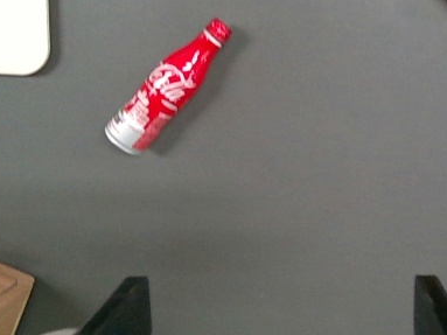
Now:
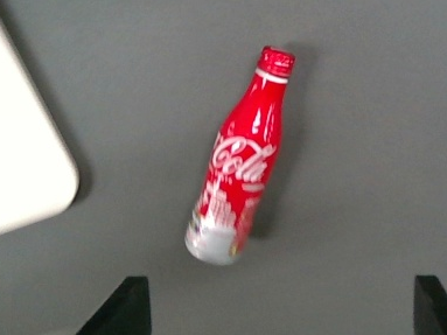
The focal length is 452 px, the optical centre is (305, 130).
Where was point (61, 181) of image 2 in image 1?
[34, 55]
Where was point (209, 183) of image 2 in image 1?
[140, 91]
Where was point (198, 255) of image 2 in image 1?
[111, 137]
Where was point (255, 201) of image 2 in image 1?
[166, 116]
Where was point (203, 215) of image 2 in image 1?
[127, 111]
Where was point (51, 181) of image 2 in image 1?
[25, 50]
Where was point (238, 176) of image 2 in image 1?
[162, 92]
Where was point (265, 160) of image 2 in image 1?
[184, 90]
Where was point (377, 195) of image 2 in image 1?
[253, 153]
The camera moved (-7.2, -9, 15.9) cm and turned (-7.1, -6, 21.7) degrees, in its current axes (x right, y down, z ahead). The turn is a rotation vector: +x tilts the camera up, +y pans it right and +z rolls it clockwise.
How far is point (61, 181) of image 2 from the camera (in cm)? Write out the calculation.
Match in image 1: (34, 55)
Lens distortion: small
Without the rotation = (34, 55) rotated by (7.1, 6, -21.7) degrees = (73, 97)
Disparity in y = 97 - 181 = -84 px
Pixels from centre = 97 - 130 = -33 px
Depth = (focal length * move down - pixels from centre * move ahead) / disparity = (452 * (-9) - (-33) * 15.9) / (-84) = (-4068 - (-524.7)) / (-84) = -3543.3 / (-84) = 42.2 cm
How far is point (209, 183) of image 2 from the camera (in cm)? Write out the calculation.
Match in image 1: (140, 91)
Lens distortion: small
Without the rotation = (140, 91) rotated by (7.1, 6, -21.7) degrees = (177, 91)
Disparity in y = 91 - 183 = -92 px
Pixels from centre = 91 - 130 = -39 px
Depth = (focal length * move down - pixels from centre * move ahead) / disparity = (452 * (-9) - (-39) * 15.9) / (-92) = (-4068 - (-620.1)) / (-92) = -3447.9 / (-92) = 37.5 cm
